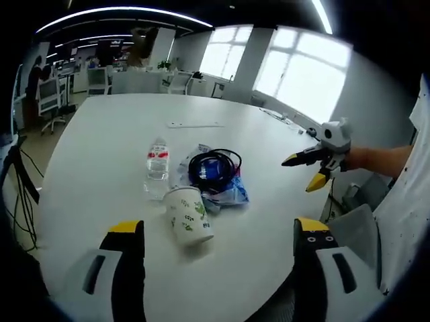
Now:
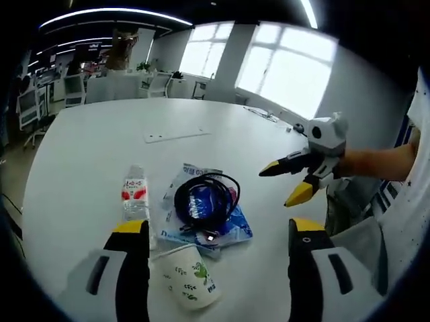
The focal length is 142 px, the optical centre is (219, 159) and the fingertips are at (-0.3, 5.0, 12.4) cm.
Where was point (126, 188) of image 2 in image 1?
[152, 151]
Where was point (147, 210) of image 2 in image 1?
[165, 173]
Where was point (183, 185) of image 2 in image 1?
[196, 156]
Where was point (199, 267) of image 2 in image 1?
[199, 205]
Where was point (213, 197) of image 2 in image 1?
[220, 167]
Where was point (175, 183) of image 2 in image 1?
[190, 156]
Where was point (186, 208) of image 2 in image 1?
[197, 172]
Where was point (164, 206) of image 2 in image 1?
[179, 170]
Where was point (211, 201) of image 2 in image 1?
[218, 169]
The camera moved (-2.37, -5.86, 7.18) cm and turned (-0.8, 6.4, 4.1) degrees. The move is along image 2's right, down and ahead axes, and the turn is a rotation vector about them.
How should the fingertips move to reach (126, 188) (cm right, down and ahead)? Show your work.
Same point in image 1: (152, 151)
Lens distortion: too large to triangulate
Estimated depth ≈ 19.2 cm
Right of the camera ≈ -15.1 cm
Down from the camera ≈ 4.8 cm
From the fingertips = (right, down, depth) - fingertips = (-15.1, 4.8, 19.2) - (-0.3, 5.0, 12.4) = (-14.8, -0.2, 6.8) cm
Between the fingers? no
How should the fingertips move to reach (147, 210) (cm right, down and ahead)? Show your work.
Same point in image 1: (165, 173)
Lens distortion: too large to triangulate
Estimated depth ≈ 18.8 cm
Right of the camera ≈ -11.0 cm
Down from the camera ≈ 7.9 cm
From the fingertips = (right, down, depth) - fingertips = (-11.0, 7.9, 18.8) - (-0.3, 5.0, 12.4) = (-10.7, 2.9, 6.4) cm
Between the fingers? no
